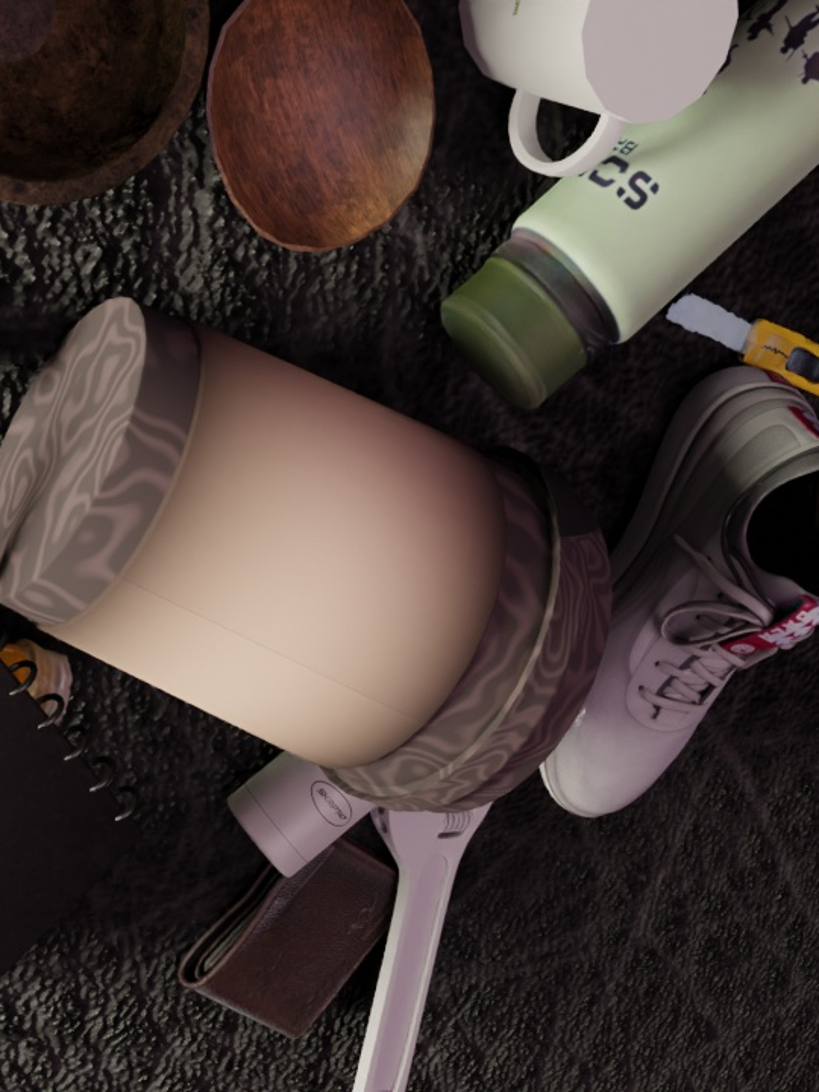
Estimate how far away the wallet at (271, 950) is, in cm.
78.8
